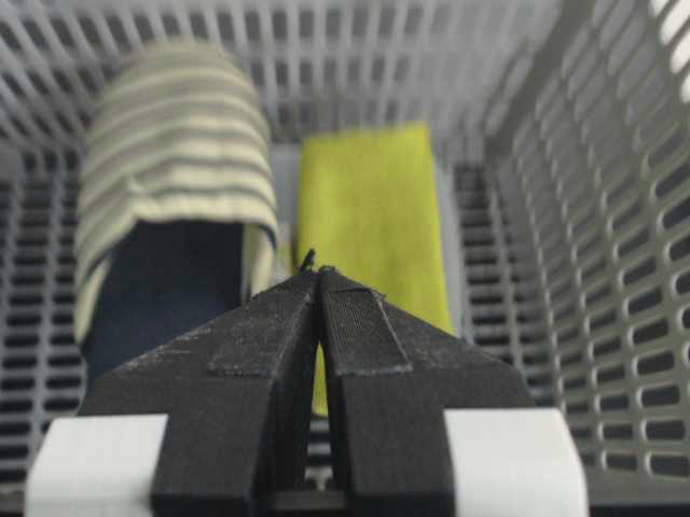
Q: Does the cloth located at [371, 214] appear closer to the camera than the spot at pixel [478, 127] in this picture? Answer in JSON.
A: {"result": true}
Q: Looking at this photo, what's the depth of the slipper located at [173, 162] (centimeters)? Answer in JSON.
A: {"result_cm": 35.6}
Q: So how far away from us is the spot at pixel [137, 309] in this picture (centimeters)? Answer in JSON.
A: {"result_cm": 34.1}
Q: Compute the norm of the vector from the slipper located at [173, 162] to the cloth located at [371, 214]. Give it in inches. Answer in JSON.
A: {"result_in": 4.3}
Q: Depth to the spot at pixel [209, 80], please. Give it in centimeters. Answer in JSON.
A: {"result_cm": 39.1}
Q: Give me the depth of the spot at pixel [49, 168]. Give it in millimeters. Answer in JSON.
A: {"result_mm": 505}
